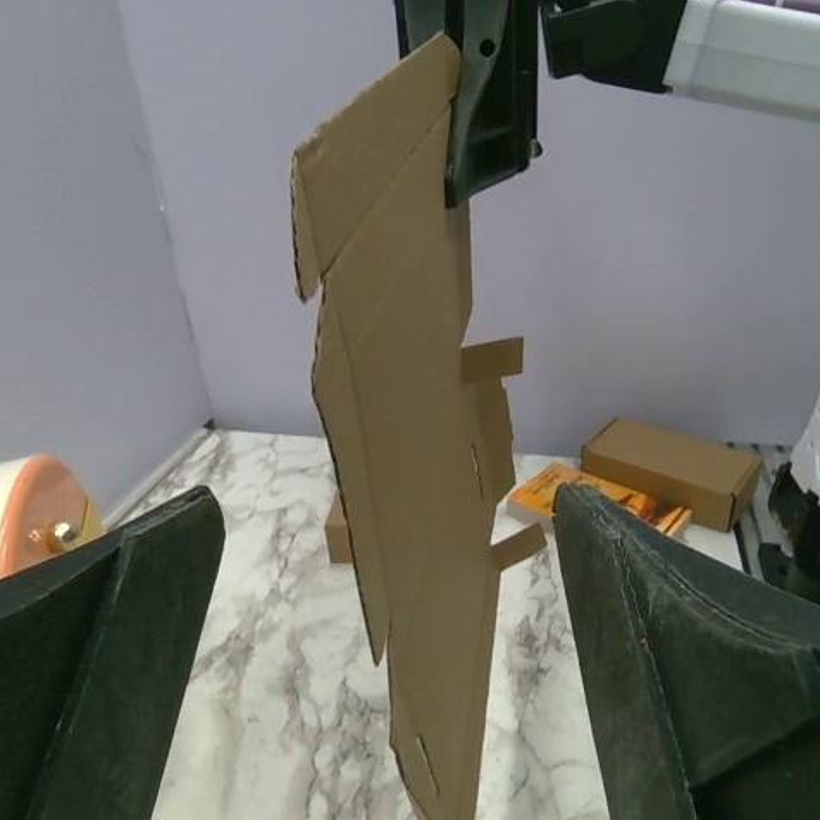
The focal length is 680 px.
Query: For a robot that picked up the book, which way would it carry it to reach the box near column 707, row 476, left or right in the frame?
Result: Right
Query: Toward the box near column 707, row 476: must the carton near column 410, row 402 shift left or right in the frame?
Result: Right
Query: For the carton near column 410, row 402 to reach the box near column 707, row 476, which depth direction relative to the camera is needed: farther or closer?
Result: Farther
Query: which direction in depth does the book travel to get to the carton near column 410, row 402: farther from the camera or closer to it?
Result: Closer
